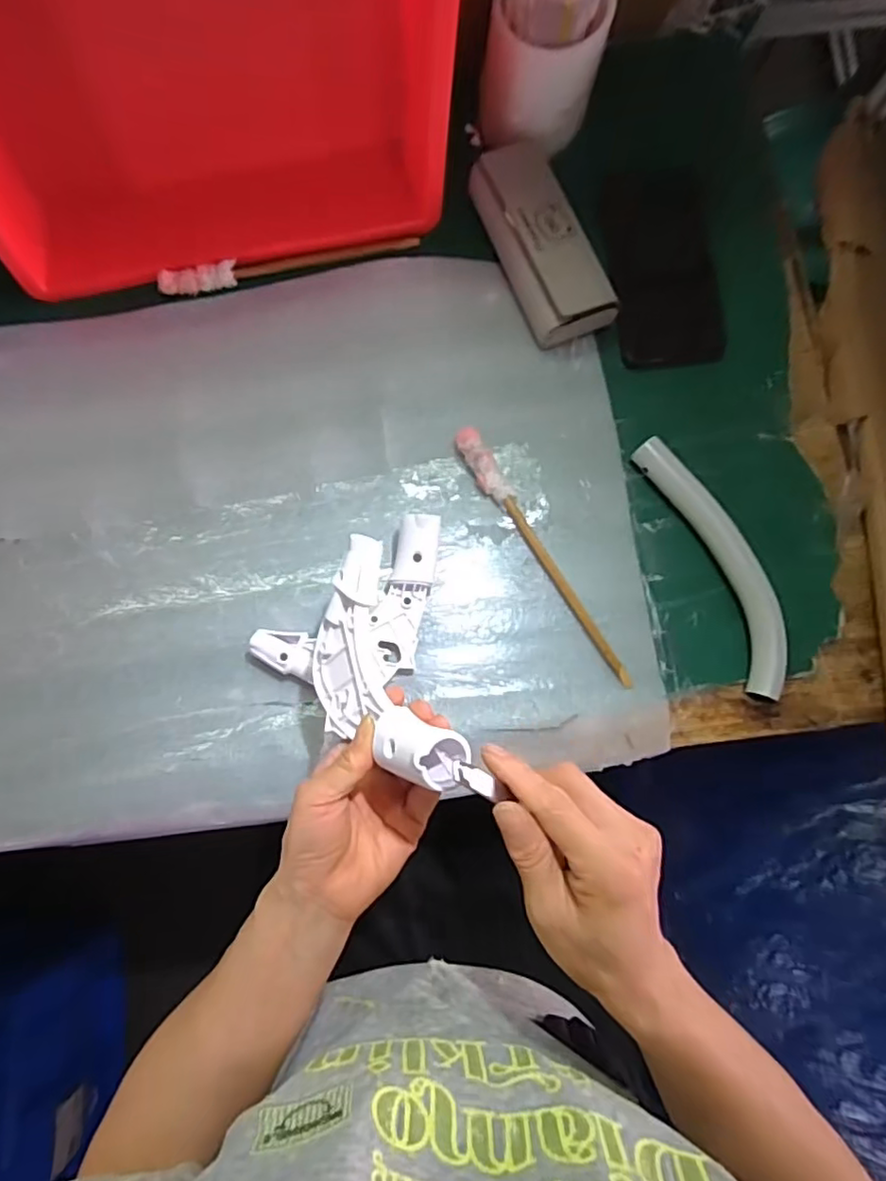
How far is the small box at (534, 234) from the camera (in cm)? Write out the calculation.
Edges: (492, 149), (581, 337)
Physical span: about 16.0 cm
Apparent span = sqrt((581 - 492)^2 + (337 - 149)^2) = 208 px
Focal length: about 620 px
Distance = focal length * physical span / apparent span = 620 * 16.0 / 208 = 47.7 cm
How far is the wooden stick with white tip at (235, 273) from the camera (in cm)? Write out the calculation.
Edges: (158, 288), (419, 238)
Physical span: about 21.9 cm
Apparent span = sqrt((419 - 158)^2 + (288 - 238)^2) = 266 px
Distance = focal length * physical span / apparent span = 620 * 21.9 / 266 = 51.0 cm
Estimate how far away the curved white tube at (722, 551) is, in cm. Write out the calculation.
Edges: (651, 436), (781, 698)
Physical span: about 21.4 cm
Apparent span = sqrt((781 - 651)^2 + (698 - 436)^2) = 292 px
Distance = focal length * physical span / apparent span = 620 * 21.4 / 292 = 45.4 cm
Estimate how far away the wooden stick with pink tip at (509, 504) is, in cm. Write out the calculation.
Edges: (460, 431), (623, 687)
Physical span: about 22.9 cm
Apparent span = sqrt((623 - 460)^2 + (687 - 431)^2) = 303 px
Distance = focal length * physical span / apparent span = 620 * 22.9 / 303 = 46.9 cm
